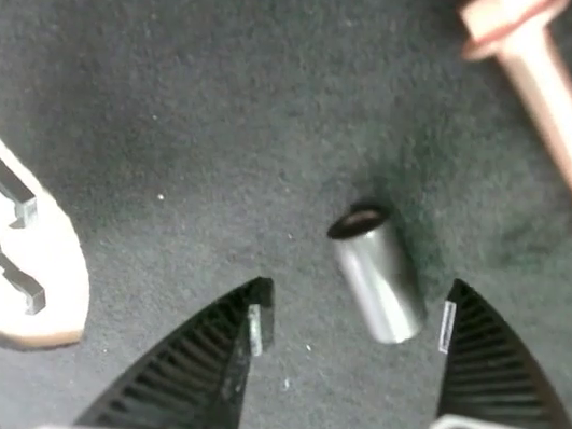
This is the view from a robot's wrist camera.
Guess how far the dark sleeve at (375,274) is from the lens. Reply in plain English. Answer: From where the picture was taken, the dark sleeve at (375,274) is about 153 mm away.
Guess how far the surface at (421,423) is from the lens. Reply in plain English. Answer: From where the picture was taken, the surface at (421,423) is about 190 mm away.
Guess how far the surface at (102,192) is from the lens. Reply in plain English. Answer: From where the picture was taken, the surface at (102,192) is about 178 mm away.
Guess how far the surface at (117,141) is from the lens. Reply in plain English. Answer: From where the picture was taken, the surface at (117,141) is about 165 mm away.
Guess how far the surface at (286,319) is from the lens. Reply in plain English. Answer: From where the picture was taken, the surface at (286,319) is about 184 mm away.
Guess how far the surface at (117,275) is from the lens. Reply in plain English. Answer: From where the picture was taken, the surface at (117,275) is about 199 mm away.
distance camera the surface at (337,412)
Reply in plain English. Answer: The range from the camera to the surface at (337,412) is 199 mm.
